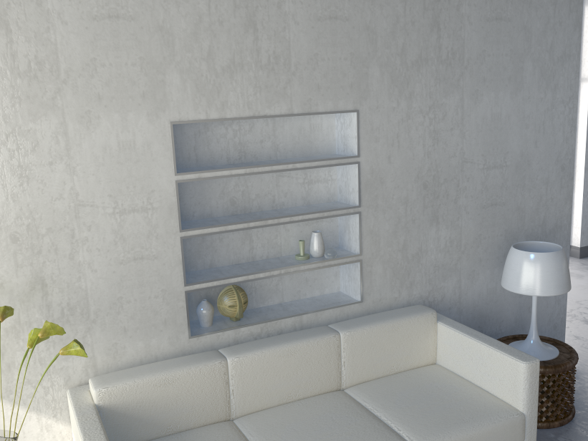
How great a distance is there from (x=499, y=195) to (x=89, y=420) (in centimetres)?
245

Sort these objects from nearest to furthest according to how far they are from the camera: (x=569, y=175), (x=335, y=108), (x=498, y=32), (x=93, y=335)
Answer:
(x=93, y=335), (x=335, y=108), (x=498, y=32), (x=569, y=175)

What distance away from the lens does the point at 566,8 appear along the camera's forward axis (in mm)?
3575

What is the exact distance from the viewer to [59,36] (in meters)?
2.47

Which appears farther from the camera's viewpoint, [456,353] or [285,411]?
[456,353]

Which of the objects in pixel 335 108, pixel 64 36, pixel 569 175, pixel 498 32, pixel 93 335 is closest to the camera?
pixel 64 36

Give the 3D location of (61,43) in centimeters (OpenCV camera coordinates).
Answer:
(-90, -69, 248)

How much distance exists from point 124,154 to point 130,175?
0.09m

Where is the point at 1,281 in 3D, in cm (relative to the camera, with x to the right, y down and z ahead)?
(-117, 24, 252)

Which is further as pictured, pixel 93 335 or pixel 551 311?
pixel 551 311

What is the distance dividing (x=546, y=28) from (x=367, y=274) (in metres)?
1.70

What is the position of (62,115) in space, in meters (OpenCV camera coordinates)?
(-0.92, -0.42, 2.52)

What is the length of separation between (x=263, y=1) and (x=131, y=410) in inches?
72.2

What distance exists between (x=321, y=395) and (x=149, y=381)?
0.83 metres

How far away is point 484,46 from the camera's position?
3370 mm

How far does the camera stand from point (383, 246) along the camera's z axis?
330 cm

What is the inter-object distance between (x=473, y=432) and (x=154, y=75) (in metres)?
2.00

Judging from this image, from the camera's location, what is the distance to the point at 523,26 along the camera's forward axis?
3.46m

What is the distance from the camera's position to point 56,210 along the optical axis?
101 inches

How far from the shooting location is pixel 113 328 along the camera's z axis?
2.75 metres

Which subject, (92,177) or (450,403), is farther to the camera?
(450,403)

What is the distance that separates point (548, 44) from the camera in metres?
3.56

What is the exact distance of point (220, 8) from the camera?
2.73 m
